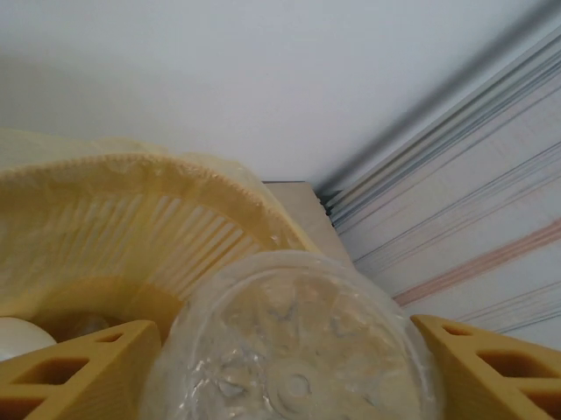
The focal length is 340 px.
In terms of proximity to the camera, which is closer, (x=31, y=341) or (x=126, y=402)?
(x=126, y=402)

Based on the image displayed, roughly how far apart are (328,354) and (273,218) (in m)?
0.094

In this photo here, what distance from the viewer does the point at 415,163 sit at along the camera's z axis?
69.3 centimetres

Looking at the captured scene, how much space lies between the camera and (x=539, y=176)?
56.2 centimetres

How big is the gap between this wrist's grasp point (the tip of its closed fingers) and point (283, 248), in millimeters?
83

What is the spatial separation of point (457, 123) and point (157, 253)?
62.7cm

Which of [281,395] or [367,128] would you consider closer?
[281,395]

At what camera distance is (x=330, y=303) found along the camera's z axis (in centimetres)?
8.7

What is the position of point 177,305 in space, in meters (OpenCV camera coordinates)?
(-0.065, 0.065, 0.224)

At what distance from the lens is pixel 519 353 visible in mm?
68

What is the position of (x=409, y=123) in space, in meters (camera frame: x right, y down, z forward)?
(0.270, -0.171, 0.693)

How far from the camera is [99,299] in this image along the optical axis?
0.707 ft

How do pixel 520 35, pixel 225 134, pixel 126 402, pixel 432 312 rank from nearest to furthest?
1. pixel 126 402
2. pixel 225 134
3. pixel 520 35
4. pixel 432 312

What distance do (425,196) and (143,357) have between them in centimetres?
69.2

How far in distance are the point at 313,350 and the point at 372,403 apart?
0.057 feet

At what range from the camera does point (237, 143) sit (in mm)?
535

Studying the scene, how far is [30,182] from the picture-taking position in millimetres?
108

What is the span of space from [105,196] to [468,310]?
2.294 feet

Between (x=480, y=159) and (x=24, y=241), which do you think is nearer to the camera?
(x=24, y=241)

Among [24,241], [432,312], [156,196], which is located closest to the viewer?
[24,241]

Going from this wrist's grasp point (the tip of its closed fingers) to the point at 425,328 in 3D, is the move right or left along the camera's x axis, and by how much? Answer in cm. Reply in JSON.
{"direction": "right", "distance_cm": 3.4}

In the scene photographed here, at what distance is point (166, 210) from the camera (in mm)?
167

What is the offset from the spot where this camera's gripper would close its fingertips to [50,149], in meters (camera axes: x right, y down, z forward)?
(-0.078, -0.054, 0.022)

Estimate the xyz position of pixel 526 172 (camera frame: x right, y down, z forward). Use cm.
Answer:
(42.3, -6.0, 57.3)

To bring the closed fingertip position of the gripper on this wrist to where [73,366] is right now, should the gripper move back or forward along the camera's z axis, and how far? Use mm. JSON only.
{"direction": "back", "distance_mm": 23}

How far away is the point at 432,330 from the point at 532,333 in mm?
671

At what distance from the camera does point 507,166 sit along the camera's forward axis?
1.941ft
